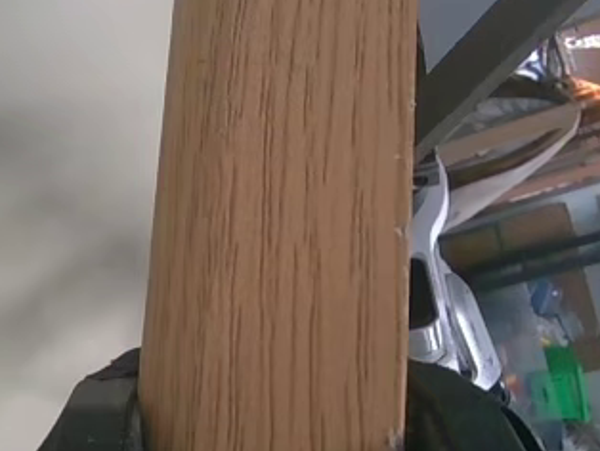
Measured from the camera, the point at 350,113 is 3.4 inches away.
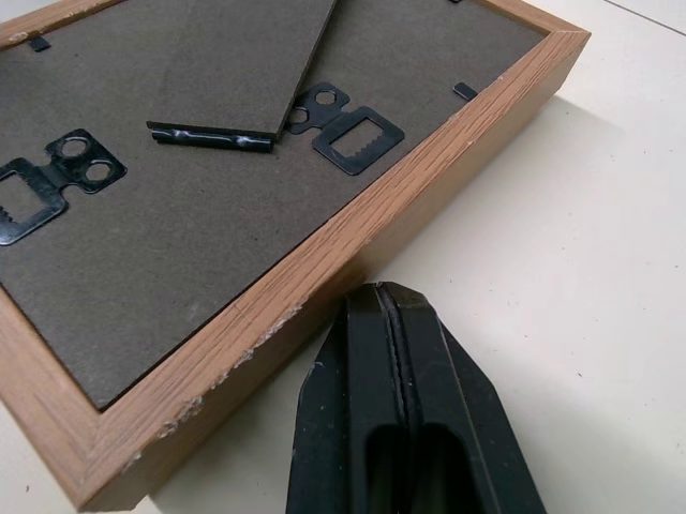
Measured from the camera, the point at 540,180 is 5.3 inches away.
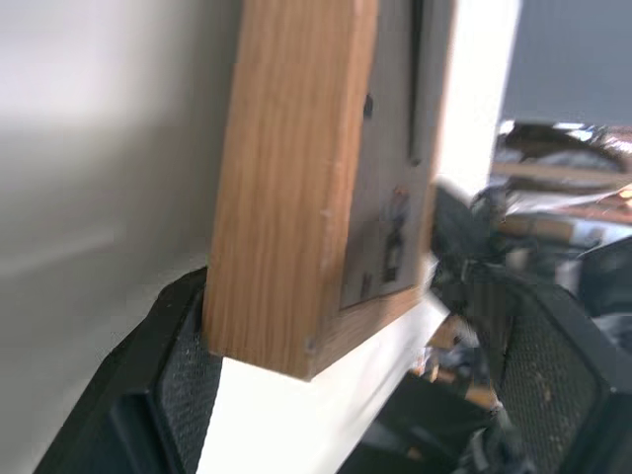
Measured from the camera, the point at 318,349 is 2.8 inches away.
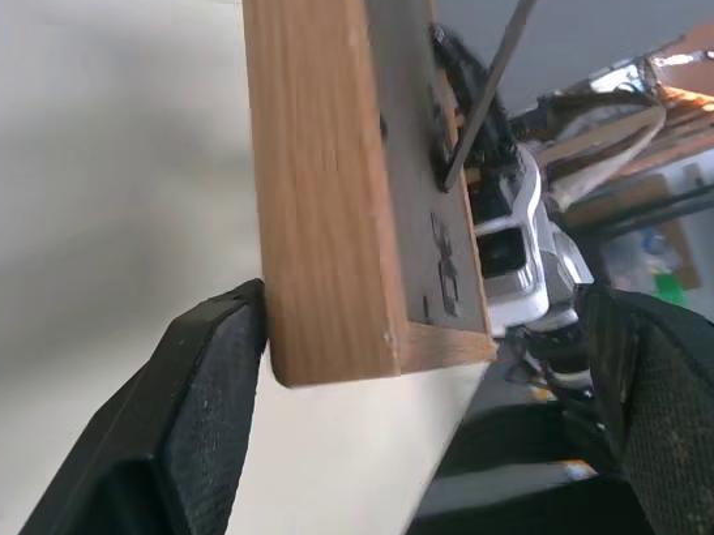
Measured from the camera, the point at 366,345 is 3.3 inches away.
